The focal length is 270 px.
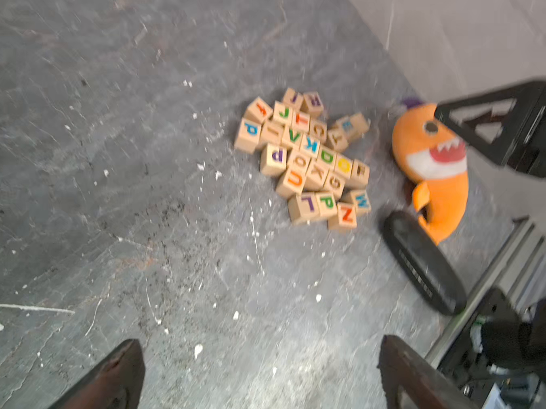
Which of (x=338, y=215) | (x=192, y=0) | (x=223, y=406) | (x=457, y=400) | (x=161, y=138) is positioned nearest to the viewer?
(x=457, y=400)

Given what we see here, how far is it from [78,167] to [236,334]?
25.4cm

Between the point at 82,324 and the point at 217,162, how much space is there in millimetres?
227

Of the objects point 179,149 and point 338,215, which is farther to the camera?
point 338,215

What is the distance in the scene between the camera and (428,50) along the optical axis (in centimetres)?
61.8

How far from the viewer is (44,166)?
0.287 meters

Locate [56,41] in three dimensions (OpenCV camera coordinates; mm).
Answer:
(-282, -198, 337)

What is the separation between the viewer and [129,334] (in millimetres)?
269

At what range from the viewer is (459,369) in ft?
1.295

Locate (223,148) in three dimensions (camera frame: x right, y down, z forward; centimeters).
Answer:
(-7.0, -7.5, 38.1)

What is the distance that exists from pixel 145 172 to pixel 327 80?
0.366 meters

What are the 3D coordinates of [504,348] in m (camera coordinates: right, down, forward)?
(0.316, 0.185, 0.388)

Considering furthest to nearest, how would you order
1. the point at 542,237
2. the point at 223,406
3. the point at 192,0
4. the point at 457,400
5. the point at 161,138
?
1. the point at 542,237
2. the point at 192,0
3. the point at 161,138
4. the point at 223,406
5. the point at 457,400

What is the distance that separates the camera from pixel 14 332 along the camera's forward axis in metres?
0.236

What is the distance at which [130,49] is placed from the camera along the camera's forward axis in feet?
1.230

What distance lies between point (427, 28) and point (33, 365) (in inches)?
32.45

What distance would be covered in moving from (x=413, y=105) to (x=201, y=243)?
1.339 ft

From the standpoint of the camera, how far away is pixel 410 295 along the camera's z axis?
0.419 metres

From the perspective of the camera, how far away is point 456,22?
0.566 meters

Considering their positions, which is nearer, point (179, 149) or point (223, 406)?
point (223, 406)

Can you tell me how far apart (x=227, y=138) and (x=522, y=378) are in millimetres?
566

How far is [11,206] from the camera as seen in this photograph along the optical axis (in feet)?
0.866

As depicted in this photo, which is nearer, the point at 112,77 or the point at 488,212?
the point at 112,77
